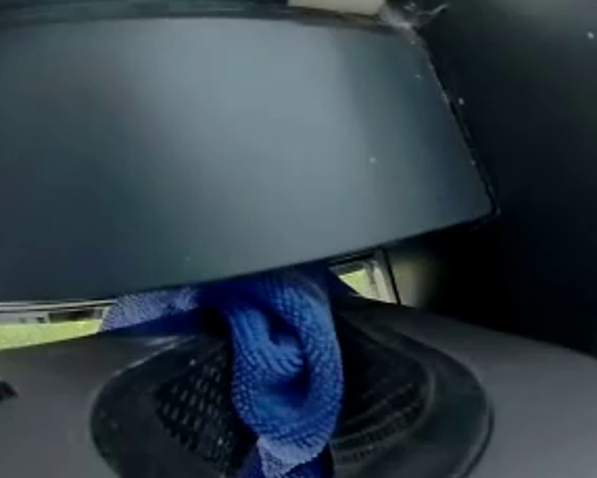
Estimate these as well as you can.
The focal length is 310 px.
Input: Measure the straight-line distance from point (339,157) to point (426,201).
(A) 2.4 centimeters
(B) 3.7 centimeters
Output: (A)
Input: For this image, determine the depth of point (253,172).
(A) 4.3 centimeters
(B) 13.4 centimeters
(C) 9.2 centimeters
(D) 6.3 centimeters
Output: (D)
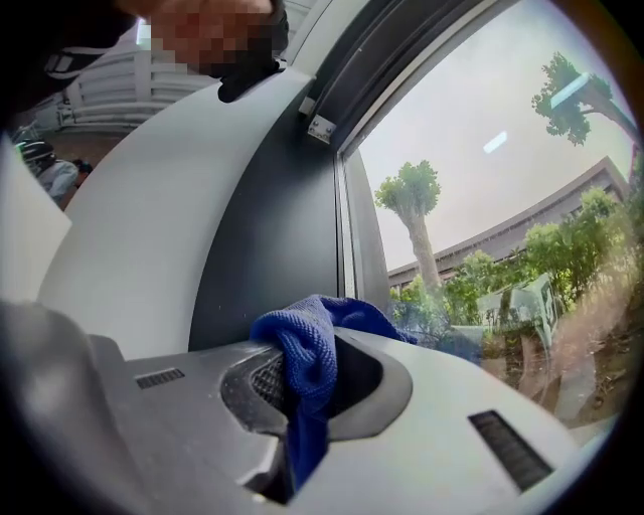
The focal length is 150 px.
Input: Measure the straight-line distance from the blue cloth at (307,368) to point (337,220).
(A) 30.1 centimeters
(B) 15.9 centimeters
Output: (B)
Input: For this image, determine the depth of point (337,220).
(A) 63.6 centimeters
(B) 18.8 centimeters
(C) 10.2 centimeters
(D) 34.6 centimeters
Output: (B)
